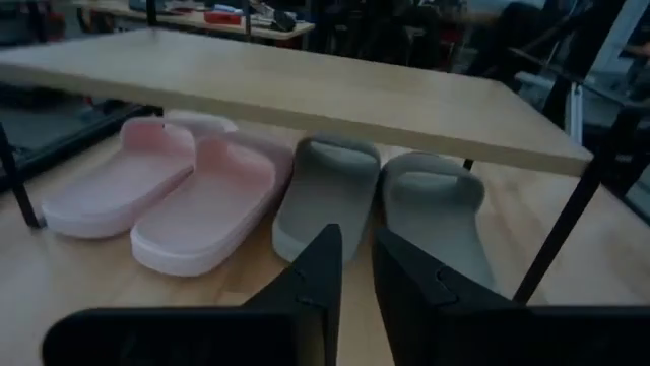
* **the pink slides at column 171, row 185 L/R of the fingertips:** Left
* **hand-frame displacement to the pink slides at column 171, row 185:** 17.0 cm to the left, 5.8 cm down, 21.7 cm forward
